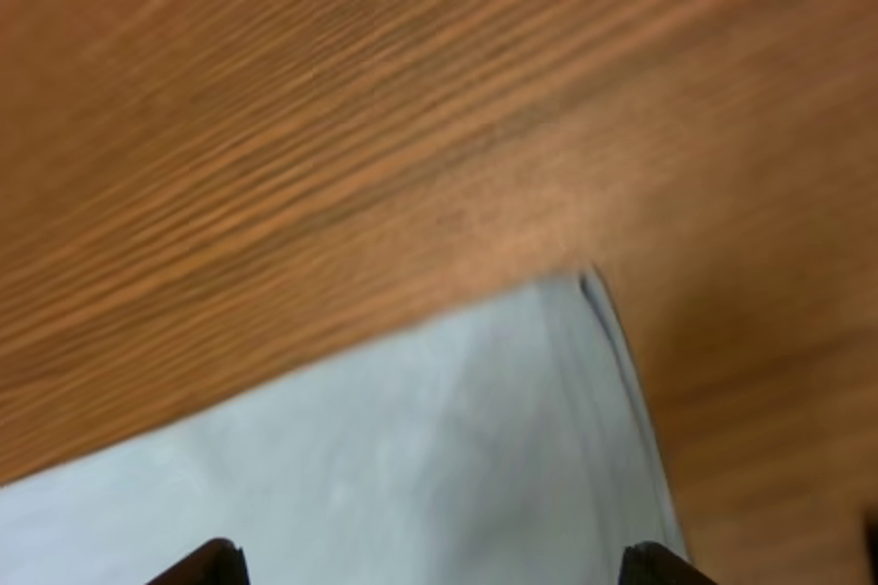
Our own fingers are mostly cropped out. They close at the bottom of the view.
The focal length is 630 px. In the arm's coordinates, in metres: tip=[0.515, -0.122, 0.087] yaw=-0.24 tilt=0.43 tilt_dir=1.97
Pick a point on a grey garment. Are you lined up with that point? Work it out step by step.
Grey garment: at (425, 479)
Going straight down, the gripper lands at: (510, 445)
Offset right in the picture ~ -0.025 m
Offset up in the picture ~ -0.012 m
Picture right, in the arm's axes = (cos(yaw), sin(yaw)) = (cos(-0.24), sin(-0.24)) = (0.971, -0.238)
Picture up, in the arm's axes = (-sin(yaw), cos(yaw)) = (0.238, 0.971)
Move = offset right * picture right + offset up * picture up = -0.025 * (0.971, -0.238) + (-0.012) * (0.238, 0.971) = (-0.027, -0.006) m
New position = tip + move = (0.515, -0.122) + (-0.027, -0.006) = (0.488, -0.128) m
Distance to move = sqrt((-0.027)**2 + (-0.006)**2) = 0.028 m
Lined up (within 0.02 m)? 0.028 >= 0.02, so no
